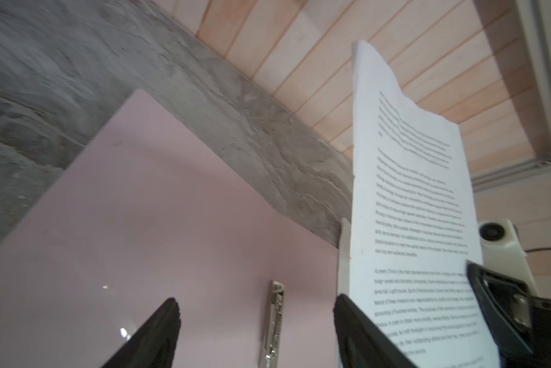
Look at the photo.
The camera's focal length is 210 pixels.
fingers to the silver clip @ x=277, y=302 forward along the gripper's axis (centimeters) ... 13.1
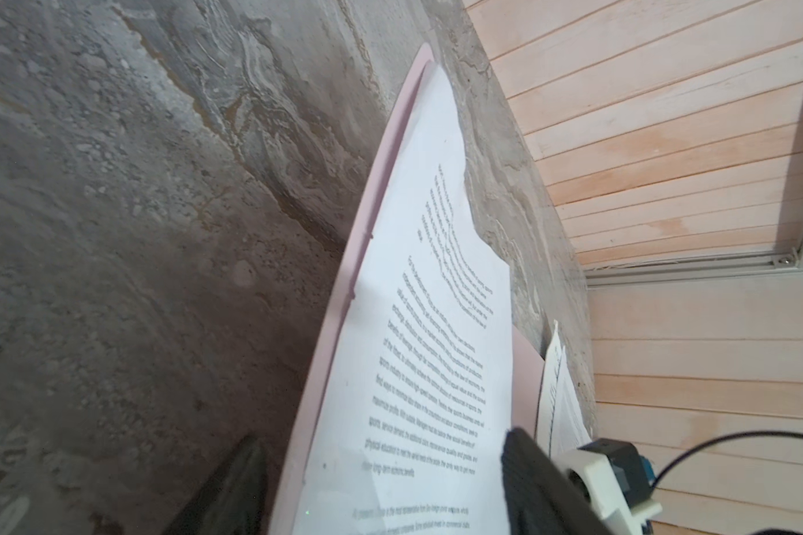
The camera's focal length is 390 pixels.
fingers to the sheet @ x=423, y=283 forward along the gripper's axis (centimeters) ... 9.3
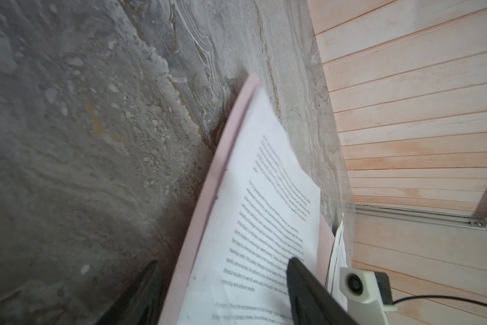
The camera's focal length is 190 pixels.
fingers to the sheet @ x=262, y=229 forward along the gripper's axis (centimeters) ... 5.8
